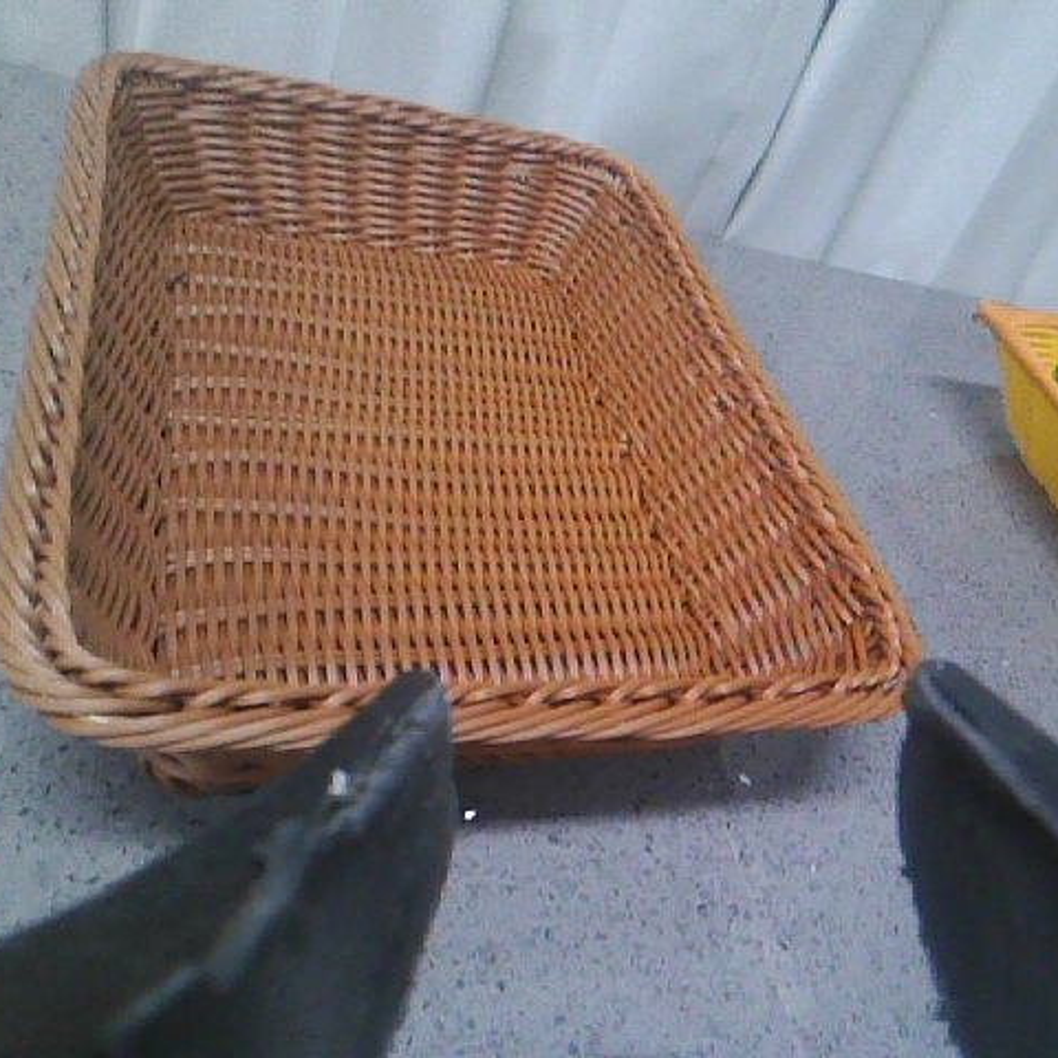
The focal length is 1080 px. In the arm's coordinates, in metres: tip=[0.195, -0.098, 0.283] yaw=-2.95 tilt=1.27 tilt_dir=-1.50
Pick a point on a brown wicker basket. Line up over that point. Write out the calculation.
Brown wicker basket: at (411, 441)
Going straight down, the gripper lands: below the image
Error right in the image ≈ -0.034 m
Error up in the image ≈ 0.247 m
Image right, in the arm's axes = (cos(yaw), sin(yaw)) = (cos(-2.95), sin(-2.95)) = (-0.982, -0.190)
Image up, in the arm's axes = (-sin(yaw), cos(yaw)) = (0.190, -0.982)
Move = error right × image right + error up × image up = -0.034 × (-0.982, -0.190) + 0.247 × (0.190, -0.982) = (0.080, -0.236) m
New position = tip + move = (0.195, -0.098) + (0.080, -0.236) = (0.275, -0.334) m
Length of the move = √(0.080² + (-0.236)²) = 0.249 m
Lined up already (within 0.02 m)? 0.249 ≥ 0.02, so no
